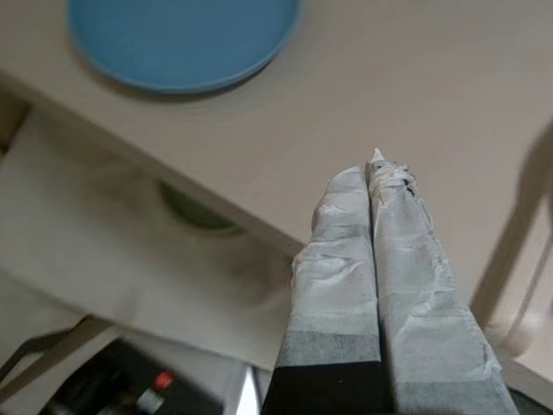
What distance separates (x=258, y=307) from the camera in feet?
2.546

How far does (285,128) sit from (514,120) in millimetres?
180

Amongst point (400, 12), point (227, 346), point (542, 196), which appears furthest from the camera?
point (227, 346)

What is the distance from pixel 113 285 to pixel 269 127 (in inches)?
22.24

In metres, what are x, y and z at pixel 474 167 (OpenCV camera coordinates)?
(0.149, -0.030, 0.341)

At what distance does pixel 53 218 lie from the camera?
0.863m

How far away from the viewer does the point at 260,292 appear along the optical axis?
0.769 meters

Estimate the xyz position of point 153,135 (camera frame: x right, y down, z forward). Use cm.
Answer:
(-9.1, -5.5, 36.9)

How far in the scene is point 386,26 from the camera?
1.302ft

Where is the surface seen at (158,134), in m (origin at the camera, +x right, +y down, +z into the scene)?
(-0.087, -0.055, 0.369)

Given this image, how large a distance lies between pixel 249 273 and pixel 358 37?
0.468 meters

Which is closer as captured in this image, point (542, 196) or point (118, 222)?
point (542, 196)

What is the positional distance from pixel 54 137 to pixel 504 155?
0.764 m

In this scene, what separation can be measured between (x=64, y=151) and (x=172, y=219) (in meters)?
0.237

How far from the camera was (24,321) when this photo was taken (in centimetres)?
116.1

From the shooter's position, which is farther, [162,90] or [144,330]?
[144,330]

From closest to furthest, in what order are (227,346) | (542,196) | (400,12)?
(542,196) → (400,12) → (227,346)

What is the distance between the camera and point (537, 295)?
27.4 centimetres

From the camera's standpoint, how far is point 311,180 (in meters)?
0.346

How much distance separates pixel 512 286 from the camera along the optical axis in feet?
0.914

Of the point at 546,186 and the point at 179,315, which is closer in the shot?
the point at 546,186

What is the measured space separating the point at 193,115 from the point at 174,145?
29mm

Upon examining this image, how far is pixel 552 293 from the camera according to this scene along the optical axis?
273 millimetres
